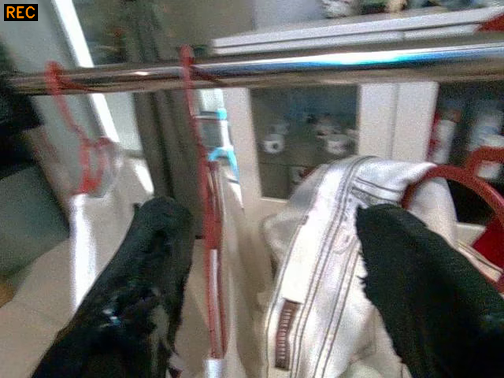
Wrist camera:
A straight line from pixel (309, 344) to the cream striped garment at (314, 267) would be 6.0cm long.
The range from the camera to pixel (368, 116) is 62.7cm.
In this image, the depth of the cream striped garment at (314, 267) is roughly 26.2cm.
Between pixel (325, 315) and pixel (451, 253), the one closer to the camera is pixel (451, 253).
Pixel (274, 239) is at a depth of 44.2cm.
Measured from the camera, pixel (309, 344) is 25.4cm away.
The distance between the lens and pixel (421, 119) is 58.8cm.
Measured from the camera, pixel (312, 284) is 26.1cm away.
